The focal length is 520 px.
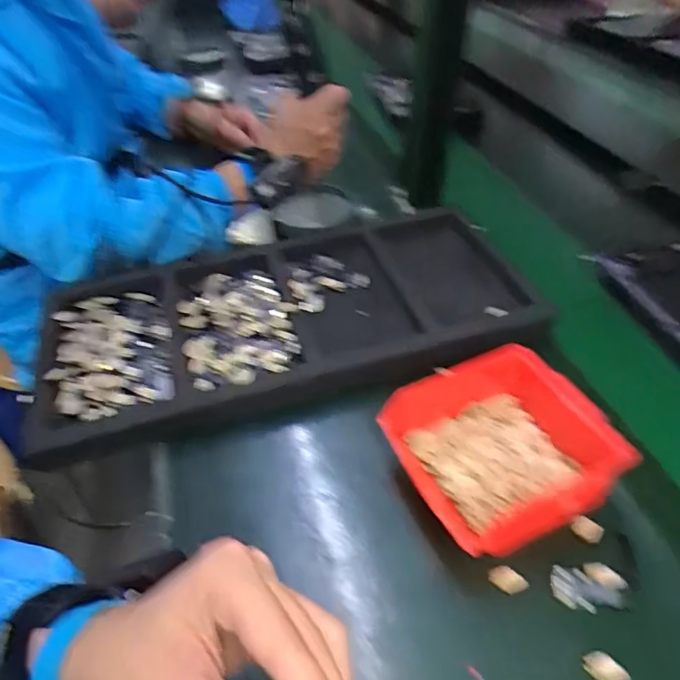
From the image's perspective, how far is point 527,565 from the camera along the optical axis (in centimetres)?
36.1

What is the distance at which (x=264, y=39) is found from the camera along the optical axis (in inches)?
47.96

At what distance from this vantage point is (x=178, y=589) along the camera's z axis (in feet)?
0.745

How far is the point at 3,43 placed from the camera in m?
0.544

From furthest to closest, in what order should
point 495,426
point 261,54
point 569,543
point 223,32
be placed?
point 223,32 → point 261,54 → point 495,426 → point 569,543

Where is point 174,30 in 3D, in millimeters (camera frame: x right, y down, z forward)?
(-524, -982, 1664)

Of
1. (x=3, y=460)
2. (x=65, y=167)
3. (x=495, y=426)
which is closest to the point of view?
(x=495, y=426)

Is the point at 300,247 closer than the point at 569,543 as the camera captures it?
No

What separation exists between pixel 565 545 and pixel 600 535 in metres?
0.028

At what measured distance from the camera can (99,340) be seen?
515mm

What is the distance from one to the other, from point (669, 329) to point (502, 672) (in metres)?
0.374

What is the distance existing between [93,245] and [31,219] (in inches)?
2.47

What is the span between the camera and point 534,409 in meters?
0.430

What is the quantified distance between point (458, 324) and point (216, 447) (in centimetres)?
25.1

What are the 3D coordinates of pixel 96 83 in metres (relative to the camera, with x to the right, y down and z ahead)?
(-0.347, -0.367, 0.749)

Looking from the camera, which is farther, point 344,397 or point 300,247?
point 300,247

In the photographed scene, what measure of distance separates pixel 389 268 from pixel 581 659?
391 mm

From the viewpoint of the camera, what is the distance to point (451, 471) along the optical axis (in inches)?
16.13

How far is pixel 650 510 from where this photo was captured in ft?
1.277

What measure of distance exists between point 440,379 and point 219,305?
260mm

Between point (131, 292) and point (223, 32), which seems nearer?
point (131, 292)

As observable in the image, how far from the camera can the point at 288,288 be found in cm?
57.6

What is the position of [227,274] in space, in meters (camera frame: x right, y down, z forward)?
(-0.130, -0.076, 0.606)
